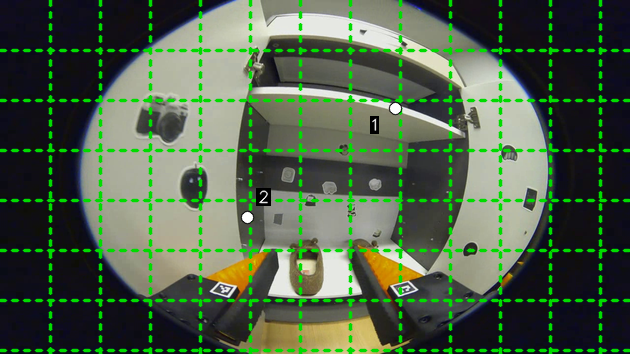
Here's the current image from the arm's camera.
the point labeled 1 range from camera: 25.6 centimetres
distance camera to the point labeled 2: 33.8 centimetres
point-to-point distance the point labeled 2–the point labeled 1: 42.3 centimetres
